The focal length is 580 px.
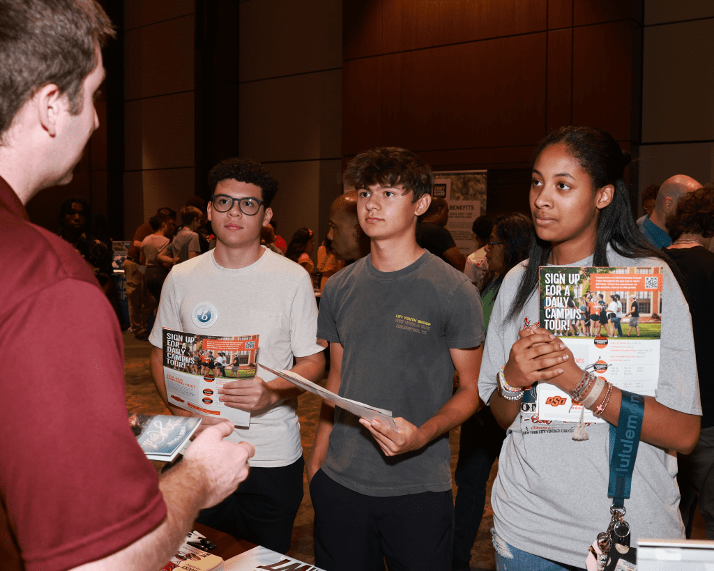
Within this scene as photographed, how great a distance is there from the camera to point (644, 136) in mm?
6516

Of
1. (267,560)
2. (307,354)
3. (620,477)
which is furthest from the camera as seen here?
(307,354)

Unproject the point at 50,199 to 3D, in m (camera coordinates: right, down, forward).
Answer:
(-6.53, -1.83, 12.41)

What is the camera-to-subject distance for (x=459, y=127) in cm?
758

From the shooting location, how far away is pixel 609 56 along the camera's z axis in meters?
6.43

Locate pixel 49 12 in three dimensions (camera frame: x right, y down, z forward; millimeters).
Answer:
(-353, -313, 669)

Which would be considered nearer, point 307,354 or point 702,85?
point 307,354

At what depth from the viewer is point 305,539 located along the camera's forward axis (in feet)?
9.84

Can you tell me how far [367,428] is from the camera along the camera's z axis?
158cm

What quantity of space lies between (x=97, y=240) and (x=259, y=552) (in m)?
6.39

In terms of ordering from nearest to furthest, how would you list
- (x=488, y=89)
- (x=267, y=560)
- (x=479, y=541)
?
(x=267, y=560)
(x=479, y=541)
(x=488, y=89)

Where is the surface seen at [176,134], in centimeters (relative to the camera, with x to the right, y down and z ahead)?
(-322, -269, 1040)

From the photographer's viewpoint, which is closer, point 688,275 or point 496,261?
point 688,275

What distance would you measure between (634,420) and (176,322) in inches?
60.5

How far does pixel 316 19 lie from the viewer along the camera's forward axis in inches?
364

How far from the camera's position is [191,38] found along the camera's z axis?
33.0 ft

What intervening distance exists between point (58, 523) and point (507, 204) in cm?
722

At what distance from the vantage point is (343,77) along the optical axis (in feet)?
28.2

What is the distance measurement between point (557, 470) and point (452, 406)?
16.7 inches

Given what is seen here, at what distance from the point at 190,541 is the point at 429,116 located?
23.2 feet

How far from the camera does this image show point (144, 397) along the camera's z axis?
5.29 m

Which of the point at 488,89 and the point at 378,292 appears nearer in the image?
the point at 378,292

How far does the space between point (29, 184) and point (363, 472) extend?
1275 millimetres
